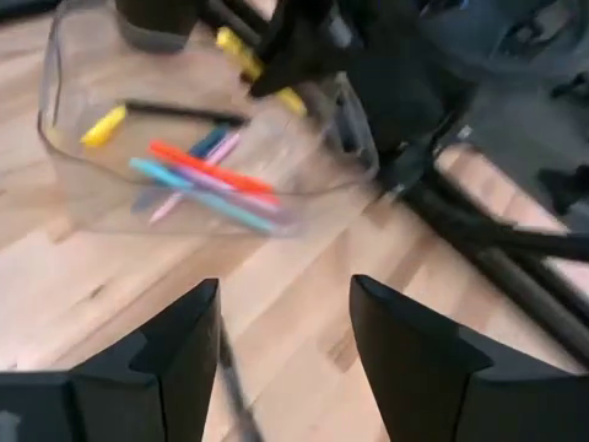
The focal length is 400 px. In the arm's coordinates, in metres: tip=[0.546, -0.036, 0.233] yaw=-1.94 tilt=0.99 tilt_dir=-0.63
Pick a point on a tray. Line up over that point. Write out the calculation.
Tray: pixel (85, 184)
Going straight down, the gripper lands at: (148, 415)
Error right in the picture ~ -0.082 m
Error up in the picture ~ 0.184 m
Picture right, in the arm's axes = (cos(yaw), sin(yaw)) = (cos(-1.94), sin(-1.94)) = (-0.361, -0.933)
Picture up, in the arm's axes = (-sin(yaw), cos(yaw)) = (0.933, -0.361)
Move = error right * picture right + error up * picture up = -0.082 * (-0.361, -0.933) + 0.184 * (0.933, -0.361) = (0.201, 0.010) m
New position = tip + move = (0.546, -0.036) + (0.201, 0.010) = (0.747, -0.026) m
Distance to move = sqrt(0.201**2 + 0.010**2) = 0.201 m
Lined up before the move (within 0.02 m)? 0.201 >= 0.02, so no
